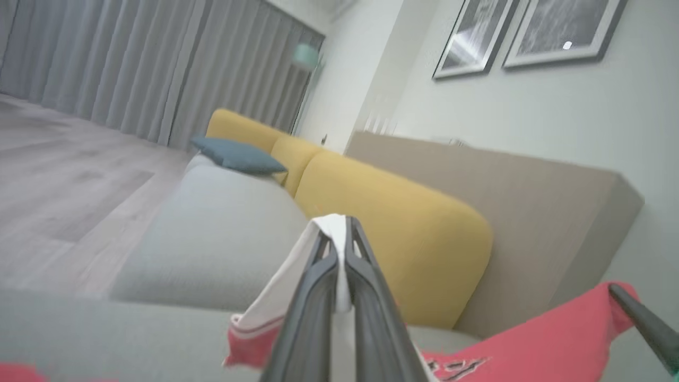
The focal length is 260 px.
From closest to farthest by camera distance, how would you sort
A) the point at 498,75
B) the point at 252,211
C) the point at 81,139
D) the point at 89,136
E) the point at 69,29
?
1. the point at 252,211
2. the point at 498,75
3. the point at 81,139
4. the point at 89,136
5. the point at 69,29

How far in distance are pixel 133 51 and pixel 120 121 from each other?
2.565 ft

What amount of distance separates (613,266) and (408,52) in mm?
1789

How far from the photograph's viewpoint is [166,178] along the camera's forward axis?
200.9cm

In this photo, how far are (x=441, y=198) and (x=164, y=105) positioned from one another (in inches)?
135.26

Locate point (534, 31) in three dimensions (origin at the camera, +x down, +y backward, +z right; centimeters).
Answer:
(-78.0, -113.4, 88.5)

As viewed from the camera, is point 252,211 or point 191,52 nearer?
point 252,211

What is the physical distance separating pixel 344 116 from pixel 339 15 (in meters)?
1.904

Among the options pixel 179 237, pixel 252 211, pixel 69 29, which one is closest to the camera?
pixel 179 237

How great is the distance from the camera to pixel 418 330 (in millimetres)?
620

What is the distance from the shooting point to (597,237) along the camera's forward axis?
64.6 cm

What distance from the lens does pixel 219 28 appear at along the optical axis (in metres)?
2.992

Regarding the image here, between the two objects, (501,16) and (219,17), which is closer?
(501,16)

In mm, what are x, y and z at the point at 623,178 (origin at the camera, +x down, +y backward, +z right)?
(-61, -606, 698)

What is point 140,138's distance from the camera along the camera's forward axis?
2911mm

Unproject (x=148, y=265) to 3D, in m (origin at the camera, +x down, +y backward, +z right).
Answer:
(0.124, -0.499, -0.376)

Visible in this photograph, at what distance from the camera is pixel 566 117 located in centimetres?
96.6

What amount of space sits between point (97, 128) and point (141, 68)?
81.7 cm

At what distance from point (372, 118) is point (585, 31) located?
3.844 ft

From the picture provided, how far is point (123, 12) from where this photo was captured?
2.599m

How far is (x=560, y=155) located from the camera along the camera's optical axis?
0.948 metres

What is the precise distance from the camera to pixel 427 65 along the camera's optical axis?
5.948ft

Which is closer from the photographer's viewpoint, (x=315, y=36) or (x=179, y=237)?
(x=179, y=237)
